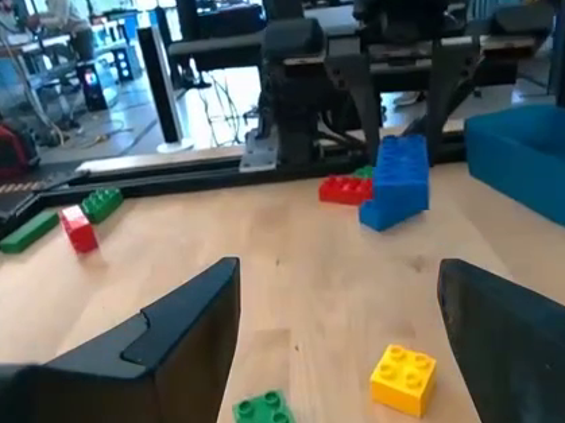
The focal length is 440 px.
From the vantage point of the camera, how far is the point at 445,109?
281 millimetres

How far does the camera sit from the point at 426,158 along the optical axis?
26.9 cm

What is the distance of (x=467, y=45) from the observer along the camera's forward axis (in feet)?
0.870

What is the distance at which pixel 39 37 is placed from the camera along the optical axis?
3.867 m

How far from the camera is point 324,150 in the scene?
623 millimetres

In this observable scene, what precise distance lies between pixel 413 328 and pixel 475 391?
249 mm

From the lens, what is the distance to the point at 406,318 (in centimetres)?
33.5

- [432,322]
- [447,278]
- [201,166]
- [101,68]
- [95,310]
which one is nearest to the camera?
[447,278]

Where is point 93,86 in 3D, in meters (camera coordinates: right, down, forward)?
(-1.937, -1.284, 4.551)

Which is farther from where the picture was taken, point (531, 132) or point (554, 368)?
point (531, 132)

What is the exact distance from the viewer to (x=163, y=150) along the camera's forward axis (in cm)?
334.1

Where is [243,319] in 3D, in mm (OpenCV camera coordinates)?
(-32, 89, 360)

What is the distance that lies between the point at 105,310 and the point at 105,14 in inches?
175.38

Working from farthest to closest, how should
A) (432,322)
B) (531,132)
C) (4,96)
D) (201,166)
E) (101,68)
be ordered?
(101,68), (4,96), (201,166), (531,132), (432,322)

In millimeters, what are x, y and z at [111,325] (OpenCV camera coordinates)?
(-145, 97, 377)

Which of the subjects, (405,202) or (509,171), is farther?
(509,171)

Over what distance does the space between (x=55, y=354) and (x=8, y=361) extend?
52mm

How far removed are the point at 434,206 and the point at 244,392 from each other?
298mm

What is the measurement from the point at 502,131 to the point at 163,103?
10.576 feet

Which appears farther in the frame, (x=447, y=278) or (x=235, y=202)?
(x=235, y=202)

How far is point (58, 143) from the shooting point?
385.7cm

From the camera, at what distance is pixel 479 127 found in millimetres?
505

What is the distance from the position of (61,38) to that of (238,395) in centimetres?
466.7
